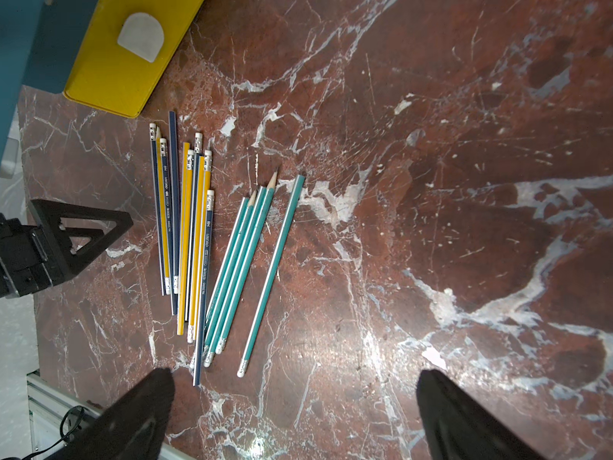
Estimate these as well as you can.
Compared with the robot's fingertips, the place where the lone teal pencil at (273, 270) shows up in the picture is higher.
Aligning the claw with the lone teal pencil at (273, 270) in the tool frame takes 2.0 cm left and 4.3 cm down.
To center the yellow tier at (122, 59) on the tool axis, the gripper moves 17.2 cm left and 11.5 cm up.
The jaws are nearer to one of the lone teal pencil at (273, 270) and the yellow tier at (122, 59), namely the lone teal pencil.
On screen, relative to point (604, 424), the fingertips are higher.
